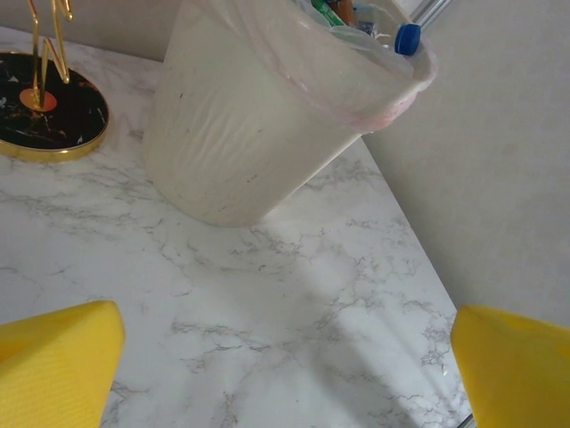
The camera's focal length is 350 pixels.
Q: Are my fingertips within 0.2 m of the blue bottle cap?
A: No
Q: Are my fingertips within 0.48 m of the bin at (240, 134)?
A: Yes
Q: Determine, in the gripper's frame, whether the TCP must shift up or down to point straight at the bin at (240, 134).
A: Down
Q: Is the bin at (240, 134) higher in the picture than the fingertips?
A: Yes
